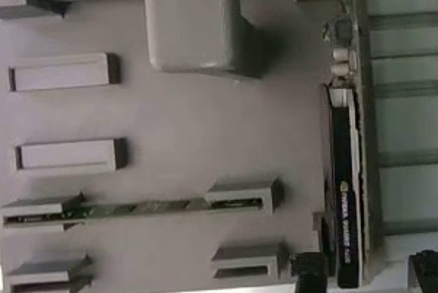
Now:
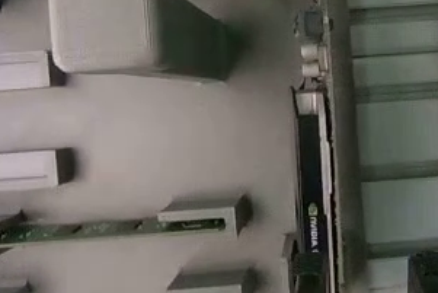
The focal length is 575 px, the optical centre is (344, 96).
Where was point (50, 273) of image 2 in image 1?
[107, 247]
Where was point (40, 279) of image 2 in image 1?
[97, 252]
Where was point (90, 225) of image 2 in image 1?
[145, 204]
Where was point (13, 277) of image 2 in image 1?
[74, 251]
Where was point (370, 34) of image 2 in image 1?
[387, 38]
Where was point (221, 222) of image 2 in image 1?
[259, 201]
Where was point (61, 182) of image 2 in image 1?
[118, 168]
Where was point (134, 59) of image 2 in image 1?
[215, 60]
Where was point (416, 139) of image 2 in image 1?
[427, 130]
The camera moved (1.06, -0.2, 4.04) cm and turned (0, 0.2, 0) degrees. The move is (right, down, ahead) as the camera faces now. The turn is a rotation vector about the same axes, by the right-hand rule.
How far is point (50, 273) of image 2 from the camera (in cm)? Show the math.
Same point in image 1: (107, 247)
Lens distortion: small
Without the rotation = (107, 247) rotated by (0, -0.2, 0) degrees = (105, 247)
Shift in x = 105 - 50 = 55 px
Pixels from centre = 105 - 344 = -239 px
Depth = (focal length * move right - pixels from centre * move ahead) / shift = (575 * 1.06 - (-239) * 4.04) / 55 = (609.5 - (-965.56)) / 55 = 1575.06 / 55 = 28.6 cm
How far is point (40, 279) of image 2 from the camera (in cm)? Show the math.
Same point in image 1: (97, 252)
Lens distortion: too large to triangulate
Depth ~ 28.1 cm
